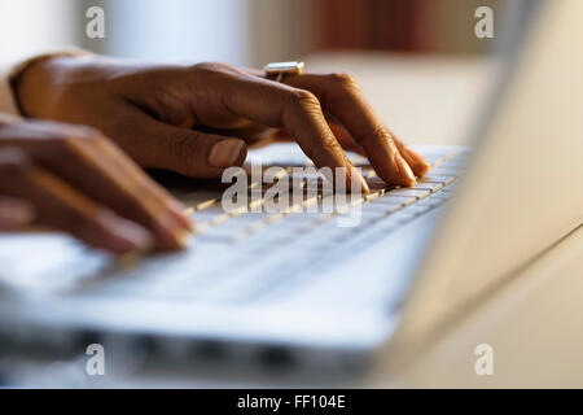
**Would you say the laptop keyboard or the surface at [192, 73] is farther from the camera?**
surface at [192, 73]

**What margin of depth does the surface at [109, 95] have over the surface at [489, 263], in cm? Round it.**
30

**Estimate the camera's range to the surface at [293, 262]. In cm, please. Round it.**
61

